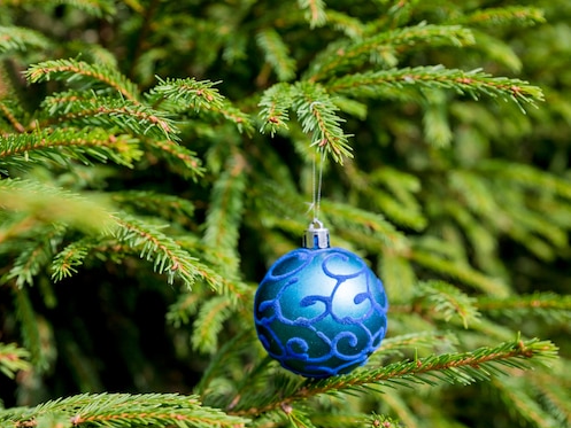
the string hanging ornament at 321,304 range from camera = 42 centimetres
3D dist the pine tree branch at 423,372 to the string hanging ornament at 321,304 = 6 centimetres
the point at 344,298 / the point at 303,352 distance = 3 centimetres
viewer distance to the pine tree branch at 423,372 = 42 centimetres
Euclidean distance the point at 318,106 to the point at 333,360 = 12 centimetres
